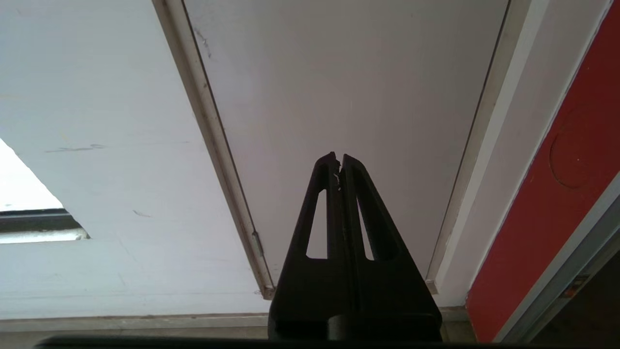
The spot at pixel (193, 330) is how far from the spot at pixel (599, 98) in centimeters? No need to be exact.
132 cm
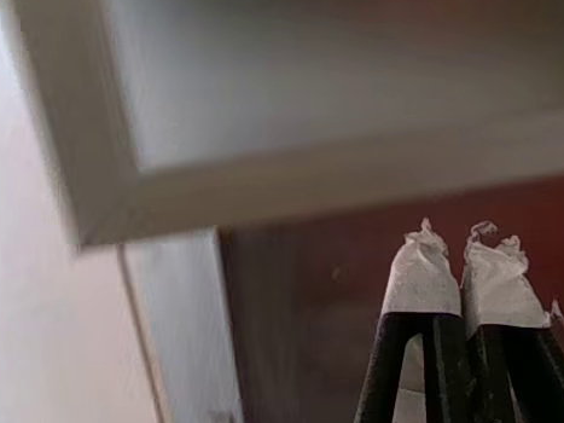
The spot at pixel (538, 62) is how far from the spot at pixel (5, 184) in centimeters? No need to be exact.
72 cm
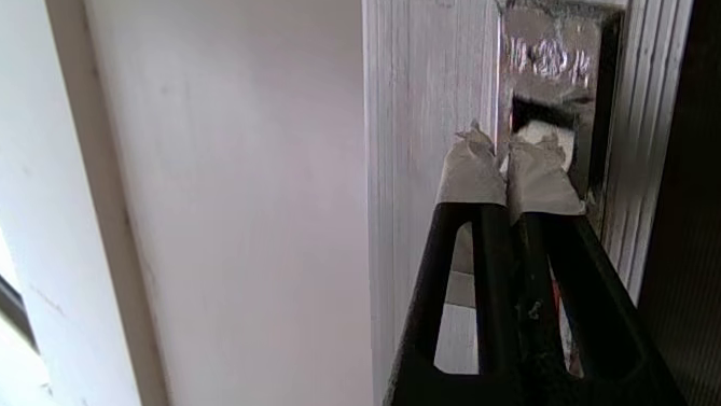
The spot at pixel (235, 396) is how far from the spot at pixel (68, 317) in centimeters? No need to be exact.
38 cm
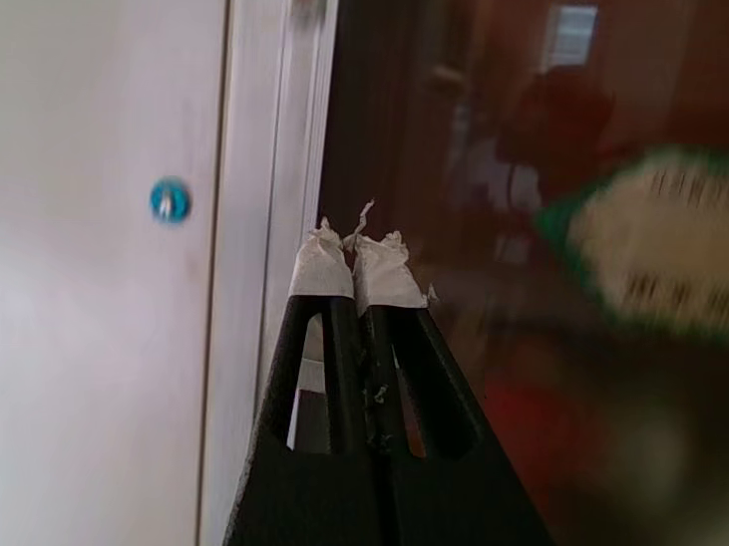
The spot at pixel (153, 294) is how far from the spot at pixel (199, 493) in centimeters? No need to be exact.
28 cm
